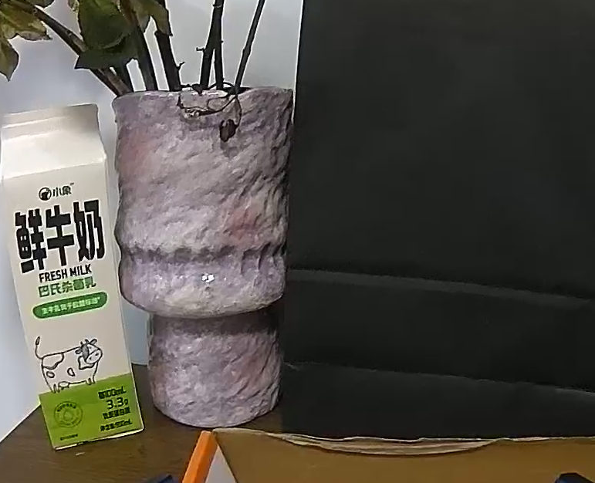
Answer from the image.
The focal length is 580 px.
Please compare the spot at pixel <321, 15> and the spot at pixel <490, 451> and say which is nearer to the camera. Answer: the spot at pixel <490, 451>
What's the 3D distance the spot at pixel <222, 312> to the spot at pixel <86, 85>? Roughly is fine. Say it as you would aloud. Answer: twenty-seven centimetres
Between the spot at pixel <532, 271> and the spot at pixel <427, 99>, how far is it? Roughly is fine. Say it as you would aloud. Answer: twelve centimetres
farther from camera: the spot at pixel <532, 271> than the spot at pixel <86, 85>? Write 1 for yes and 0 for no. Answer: 0
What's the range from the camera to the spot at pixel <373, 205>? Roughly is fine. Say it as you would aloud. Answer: thirty-five centimetres
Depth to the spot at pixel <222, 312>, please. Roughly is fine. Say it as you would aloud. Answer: thirty-seven centimetres
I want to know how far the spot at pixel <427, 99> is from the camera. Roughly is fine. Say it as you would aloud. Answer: thirty-three centimetres
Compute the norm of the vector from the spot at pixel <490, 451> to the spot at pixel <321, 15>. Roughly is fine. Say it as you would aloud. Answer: twenty-seven centimetres
